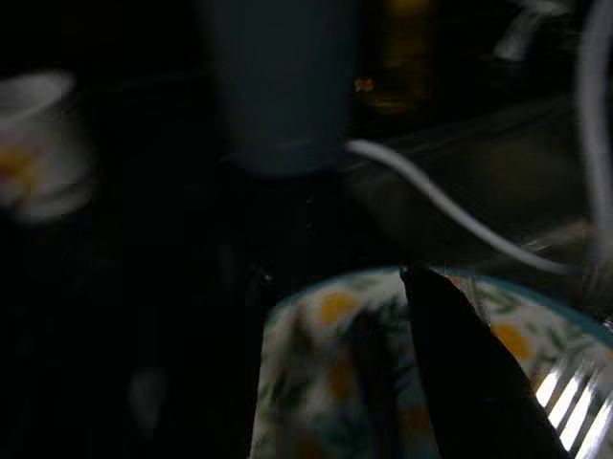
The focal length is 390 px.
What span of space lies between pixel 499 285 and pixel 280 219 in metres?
0.15

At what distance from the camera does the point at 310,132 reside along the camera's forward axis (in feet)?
0.92

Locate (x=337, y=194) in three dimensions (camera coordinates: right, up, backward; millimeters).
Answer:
(20, 26, -290)

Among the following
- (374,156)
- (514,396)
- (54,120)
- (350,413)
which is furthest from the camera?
(374,156)

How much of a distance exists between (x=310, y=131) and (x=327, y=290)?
0.489ft

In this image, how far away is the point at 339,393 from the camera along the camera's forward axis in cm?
14.4

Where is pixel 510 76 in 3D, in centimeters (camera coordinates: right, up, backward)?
(21.2, 16.2, -41.0)

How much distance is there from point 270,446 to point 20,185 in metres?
0.23

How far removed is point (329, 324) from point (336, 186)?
0.522ft

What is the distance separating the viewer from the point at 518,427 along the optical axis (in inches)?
2.36

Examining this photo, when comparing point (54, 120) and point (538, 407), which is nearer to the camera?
point (538, 407)

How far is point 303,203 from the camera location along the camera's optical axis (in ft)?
0.92

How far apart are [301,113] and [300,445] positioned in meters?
0.20

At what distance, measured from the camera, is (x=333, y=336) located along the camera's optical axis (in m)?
0.15

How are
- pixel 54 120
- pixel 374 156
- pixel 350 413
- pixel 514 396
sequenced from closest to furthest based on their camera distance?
pixel 514 396
pixel 350 413
pixel 54 120
pixel 374 156

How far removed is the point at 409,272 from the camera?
99 mm

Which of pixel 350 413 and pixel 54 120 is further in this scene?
pixel 54 120

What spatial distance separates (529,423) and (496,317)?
0.323ft

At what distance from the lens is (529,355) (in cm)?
14.7

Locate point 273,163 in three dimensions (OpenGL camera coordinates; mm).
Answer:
(-28, 50, -296)

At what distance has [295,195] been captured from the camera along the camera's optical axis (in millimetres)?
286

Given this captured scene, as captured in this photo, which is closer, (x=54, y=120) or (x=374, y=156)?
(x=54, y=120)

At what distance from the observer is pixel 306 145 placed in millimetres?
286
